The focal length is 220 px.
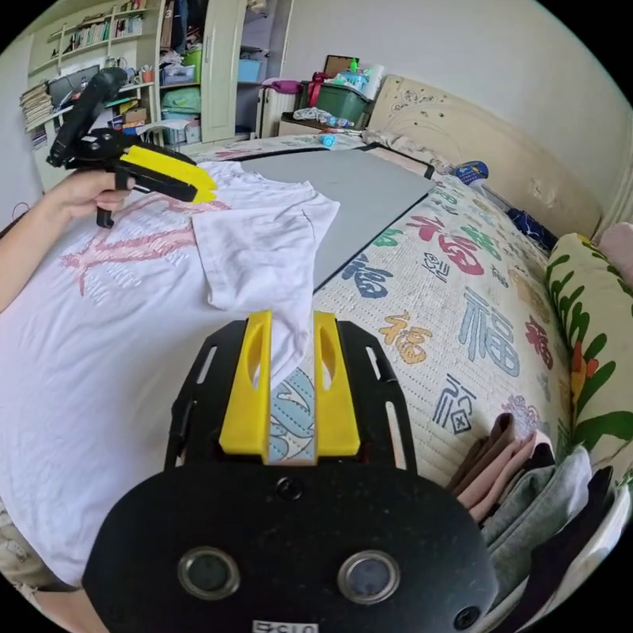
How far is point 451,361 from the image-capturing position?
1.043 ft

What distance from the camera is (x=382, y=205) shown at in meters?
0.610

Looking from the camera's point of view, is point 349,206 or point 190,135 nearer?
point 349,206

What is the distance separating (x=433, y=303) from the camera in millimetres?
389

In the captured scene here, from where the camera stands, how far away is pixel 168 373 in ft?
0.686

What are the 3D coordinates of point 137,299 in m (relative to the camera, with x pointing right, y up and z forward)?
(-0.251, 0.025, 0.250)

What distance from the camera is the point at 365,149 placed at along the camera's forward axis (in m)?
1.330

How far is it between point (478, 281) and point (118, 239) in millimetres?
817

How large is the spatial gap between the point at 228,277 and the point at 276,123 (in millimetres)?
2793

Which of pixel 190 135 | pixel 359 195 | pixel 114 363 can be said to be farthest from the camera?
pixel 190 135

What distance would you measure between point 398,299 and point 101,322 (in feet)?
1.528

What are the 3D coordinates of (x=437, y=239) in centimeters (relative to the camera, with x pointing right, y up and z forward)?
(34.3, 21.6, 56.3)

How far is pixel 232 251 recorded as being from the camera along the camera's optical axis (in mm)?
341

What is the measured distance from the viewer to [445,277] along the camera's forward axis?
0.456 meters

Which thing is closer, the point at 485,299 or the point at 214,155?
the point at 485,299

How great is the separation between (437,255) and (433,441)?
0.436 m

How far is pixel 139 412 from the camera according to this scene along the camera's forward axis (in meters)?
0.176

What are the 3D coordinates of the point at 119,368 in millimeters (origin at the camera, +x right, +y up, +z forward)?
(-231, -62, 194)

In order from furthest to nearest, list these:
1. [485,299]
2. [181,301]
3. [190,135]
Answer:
[190,135] > [485,299] > [181,301]

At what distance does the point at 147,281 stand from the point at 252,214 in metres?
0.253

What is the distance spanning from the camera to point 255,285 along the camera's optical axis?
1.006 ft

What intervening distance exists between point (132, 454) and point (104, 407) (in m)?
0.066

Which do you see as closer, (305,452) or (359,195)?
(305,452)
